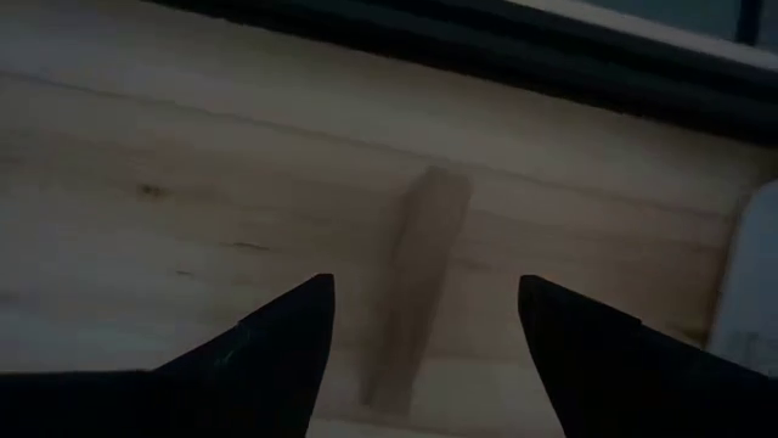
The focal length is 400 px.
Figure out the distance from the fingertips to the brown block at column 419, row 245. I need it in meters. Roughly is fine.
0.04 m

